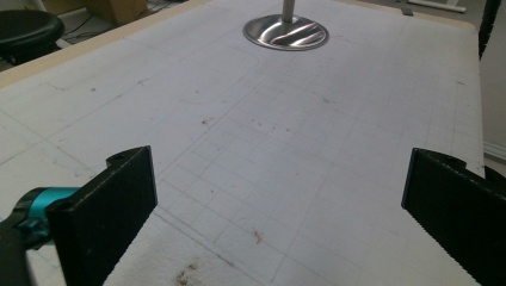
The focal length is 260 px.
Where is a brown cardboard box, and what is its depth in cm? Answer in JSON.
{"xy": [119, 12], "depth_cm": 184.9}
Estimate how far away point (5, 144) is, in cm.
24.6
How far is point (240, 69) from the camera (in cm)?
36.0
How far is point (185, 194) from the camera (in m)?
0.213
